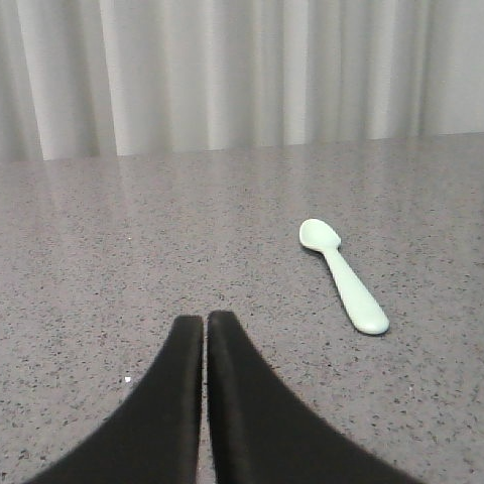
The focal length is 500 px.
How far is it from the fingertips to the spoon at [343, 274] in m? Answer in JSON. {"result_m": 0.267}
